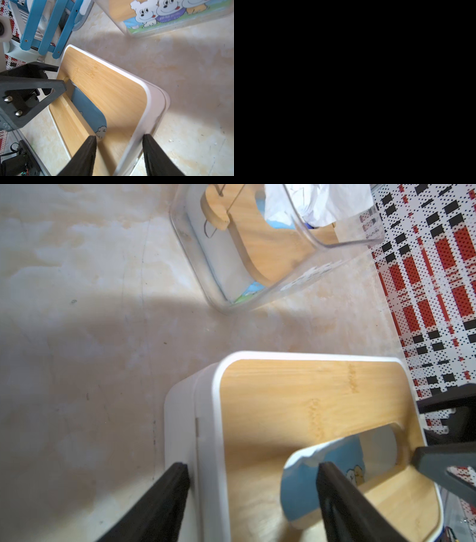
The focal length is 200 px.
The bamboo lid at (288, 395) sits 4.1 in from the camera.
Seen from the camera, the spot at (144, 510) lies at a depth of 2.7 in.
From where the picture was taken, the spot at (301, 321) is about 10.7 in away.
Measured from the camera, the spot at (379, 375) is 5.8 in away.
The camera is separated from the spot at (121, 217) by 6.4 in.
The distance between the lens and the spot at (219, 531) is 3.0 in.
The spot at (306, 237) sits 4.3 in from the camera.
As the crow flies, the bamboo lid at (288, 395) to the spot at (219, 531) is 2.4 in.
